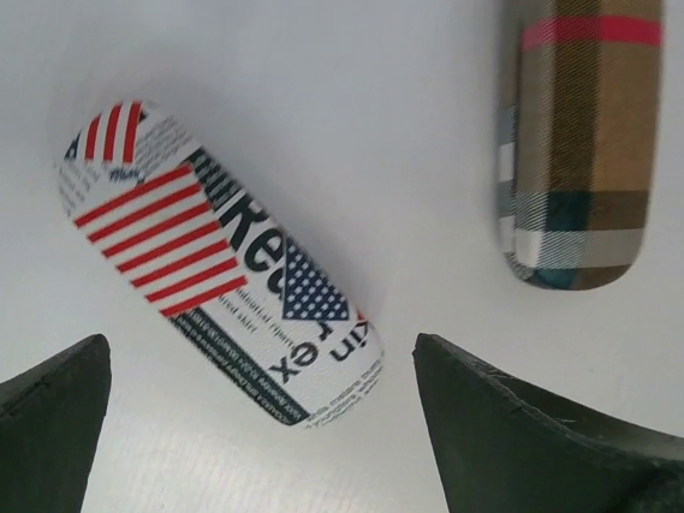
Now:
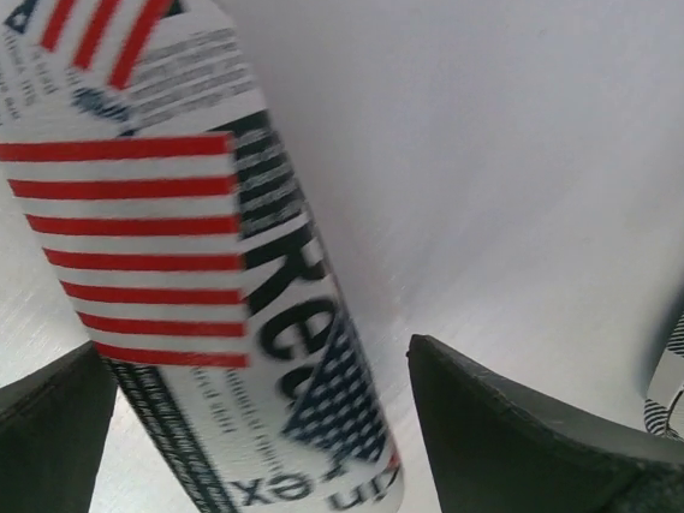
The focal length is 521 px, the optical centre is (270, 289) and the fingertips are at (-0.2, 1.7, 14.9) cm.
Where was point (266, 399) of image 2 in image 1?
[265, 298]
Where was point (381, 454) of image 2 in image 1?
[349, 314]
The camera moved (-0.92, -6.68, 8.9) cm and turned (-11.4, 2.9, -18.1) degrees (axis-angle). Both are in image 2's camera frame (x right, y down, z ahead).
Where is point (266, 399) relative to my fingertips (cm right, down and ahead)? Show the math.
Same point in image 1: (265, 298)
Lens distortion: small
Corrected for the turn = (265, 298) rotated by (11.4, -2.9, 18.1) degrees = (253, 189)
Disparity in y = 189 - 399 = -210 px
Pixels from centre = 189 - 289 = -100 px
Depth = (focal length * move down - pixels from centre * move ahead) / disparity = (521 * (-6.68) - (-100) * 8.9) / (-210) = (-3480.28 - (-890)) / (-210) = -2590.28 / (-210) = 12.3 cm
Right of the camera = (x - centre x) * depth / focal length = (266 - 270) * 12.3 / 521 = -0.1 cm
Down from the camera = (y - centre y) * depth / focal length = (399 - 289) * 12.3 / 521 = 2.6 cm
From the fingertips = (right, down, depth) - fingertips = (-0.1, 2.6, 12.3) - (-0.2, 1.7, 14.9) = (0.1, 0.9, -2.6) cm
If I closed now, would that point be between the fingertips? maybe
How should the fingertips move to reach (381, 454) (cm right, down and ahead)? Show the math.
Same point in image 1: (349, 314)
Lens distortion: small
Corrected for the turn = (349, 314) rotated by (11.4, -2.9, 18.1) degrees = (328, 231)
Disparity in y = 231 - 454 = -223 px
Pixels from centre = 231 - 289 = -58 px
Depth = (focal length * move down - pixels from centre * move ahead) / disparity = (521 * (-6.68) - (-58) * 8.9) / (-223) = (-3480.28 - (-516.2)) / (-223) = -2964.08 / (-223) = 13.3 cm
Right of the camera = (x - centre x) * depth / focal length = (381 - 270) * 13.3 / 521 = 2.8 cm
Down from the camera = (y - centre y) * depth / focal length = (454 - 289) * 13.3 / 521 = 4.2 cm
From the fingertips = (right, down, depth) - fingertips = (2.8, 4.2, 13.3) - (-0.2, 1.7, 14.9) = (3.0, 2.5, -1.6) cm
If I closed now, would that point be between the fingertips? maybe
